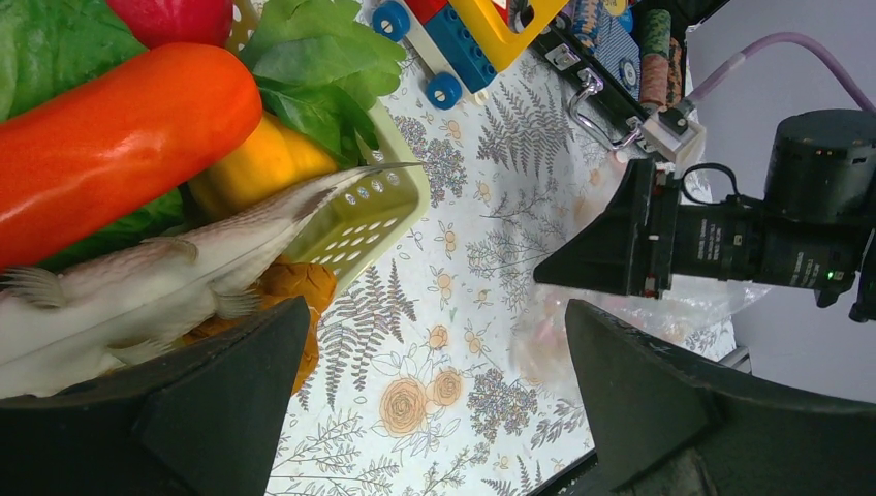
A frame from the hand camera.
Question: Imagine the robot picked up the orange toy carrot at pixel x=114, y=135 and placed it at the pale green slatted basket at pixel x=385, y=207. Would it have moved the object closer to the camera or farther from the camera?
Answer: farther

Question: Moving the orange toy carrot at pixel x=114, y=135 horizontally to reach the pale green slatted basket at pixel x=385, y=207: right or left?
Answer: right

